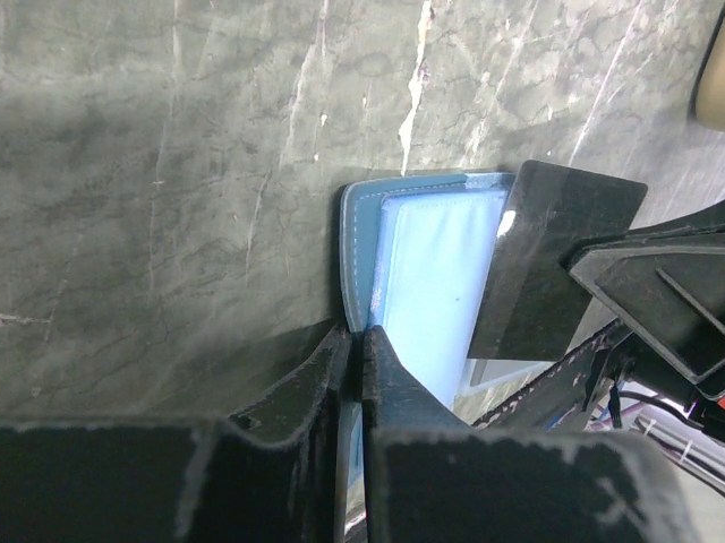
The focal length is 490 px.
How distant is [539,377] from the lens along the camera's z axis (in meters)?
0.314

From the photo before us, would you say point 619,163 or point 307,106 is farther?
point 619,163

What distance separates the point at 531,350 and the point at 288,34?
0.162 metres

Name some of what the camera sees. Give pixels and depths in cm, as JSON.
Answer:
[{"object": "credit card", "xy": [553, 260], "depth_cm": 19.2}]

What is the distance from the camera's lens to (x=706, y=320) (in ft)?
0.656

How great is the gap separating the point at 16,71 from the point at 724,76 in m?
0.362

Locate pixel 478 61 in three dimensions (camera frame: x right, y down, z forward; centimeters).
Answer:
(3.6, -6.5, 15.0)

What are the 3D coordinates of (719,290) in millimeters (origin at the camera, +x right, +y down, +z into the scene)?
(147, 8, 193)

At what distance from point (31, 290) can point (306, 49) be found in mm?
73

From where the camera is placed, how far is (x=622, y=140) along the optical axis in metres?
0.258

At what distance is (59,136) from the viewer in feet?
0.272

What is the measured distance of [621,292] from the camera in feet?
0.638

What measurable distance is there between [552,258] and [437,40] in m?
0.099

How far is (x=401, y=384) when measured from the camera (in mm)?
96

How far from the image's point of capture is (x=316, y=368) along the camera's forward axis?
106 mm

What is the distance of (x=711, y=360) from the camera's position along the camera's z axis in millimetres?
198

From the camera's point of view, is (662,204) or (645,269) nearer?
(645,269)

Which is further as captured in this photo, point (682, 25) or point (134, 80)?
point (682, 25)
